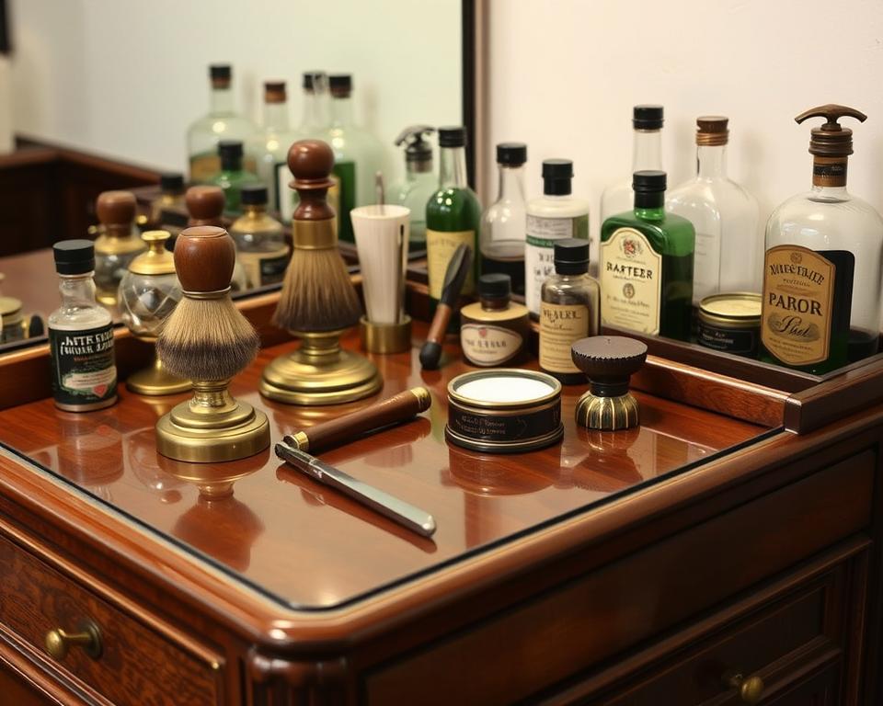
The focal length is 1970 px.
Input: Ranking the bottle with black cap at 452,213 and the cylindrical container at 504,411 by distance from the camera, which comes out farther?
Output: The bottle with black cap.
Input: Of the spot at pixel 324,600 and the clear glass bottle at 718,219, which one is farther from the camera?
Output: The clear glass bottle at 718,219.
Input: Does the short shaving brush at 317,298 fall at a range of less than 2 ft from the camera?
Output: No.
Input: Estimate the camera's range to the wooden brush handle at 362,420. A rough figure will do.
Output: 5 ft.
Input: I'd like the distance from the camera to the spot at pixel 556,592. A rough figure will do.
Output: 4 ft.
